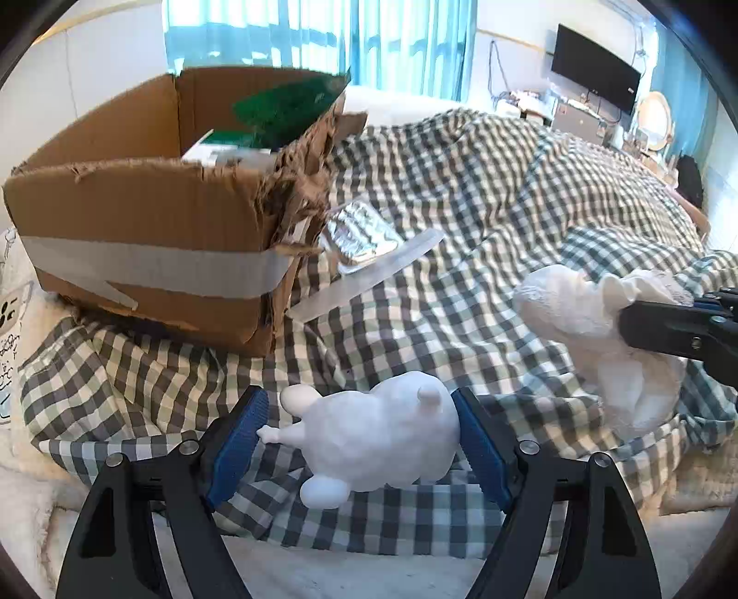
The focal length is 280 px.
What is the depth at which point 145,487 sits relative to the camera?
0.053 m

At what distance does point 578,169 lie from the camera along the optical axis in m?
0.249

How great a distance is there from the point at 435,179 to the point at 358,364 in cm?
24.7

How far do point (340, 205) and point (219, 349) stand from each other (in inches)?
7.78

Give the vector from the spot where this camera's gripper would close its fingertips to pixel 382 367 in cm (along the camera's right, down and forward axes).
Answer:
(1.6, -0.1, 5.4)

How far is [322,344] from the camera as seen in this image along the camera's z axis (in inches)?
7.84

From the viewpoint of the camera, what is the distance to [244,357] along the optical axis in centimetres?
19.1

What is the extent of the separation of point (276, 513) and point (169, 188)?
175mm

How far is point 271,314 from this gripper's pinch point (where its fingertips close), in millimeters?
63

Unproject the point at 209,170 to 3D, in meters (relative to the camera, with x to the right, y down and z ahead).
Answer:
(-0.051, -0.050, 0.079)

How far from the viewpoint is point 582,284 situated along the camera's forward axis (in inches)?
3.17

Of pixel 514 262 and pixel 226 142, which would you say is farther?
pixel 514 262

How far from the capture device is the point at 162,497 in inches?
2.18

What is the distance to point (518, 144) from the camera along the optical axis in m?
0.280

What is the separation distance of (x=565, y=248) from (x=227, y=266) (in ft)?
1.044

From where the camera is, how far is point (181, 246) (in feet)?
0.339

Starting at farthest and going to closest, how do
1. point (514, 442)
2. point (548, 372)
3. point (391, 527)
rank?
point (548, 372) > point (391, 527) > point (514, 442)

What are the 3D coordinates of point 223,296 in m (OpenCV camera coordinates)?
(-0.067, -0.010, 0.130)

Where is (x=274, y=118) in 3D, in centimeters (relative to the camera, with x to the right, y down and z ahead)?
(-4.6, -10.9, 12.4)

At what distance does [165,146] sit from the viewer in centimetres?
25.3

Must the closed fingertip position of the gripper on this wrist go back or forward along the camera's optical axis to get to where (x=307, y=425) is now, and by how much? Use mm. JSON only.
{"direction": "back", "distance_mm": 33}

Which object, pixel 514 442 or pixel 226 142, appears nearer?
pixel 514 442

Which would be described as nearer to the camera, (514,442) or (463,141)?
(514,442)

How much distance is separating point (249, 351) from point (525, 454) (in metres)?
0.174

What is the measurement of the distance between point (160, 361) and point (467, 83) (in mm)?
2217

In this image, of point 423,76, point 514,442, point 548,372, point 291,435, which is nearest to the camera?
point 514,442

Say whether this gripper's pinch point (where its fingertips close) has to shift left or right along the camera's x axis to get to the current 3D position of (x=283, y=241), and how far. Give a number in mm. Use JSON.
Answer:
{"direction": "left", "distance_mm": 31}
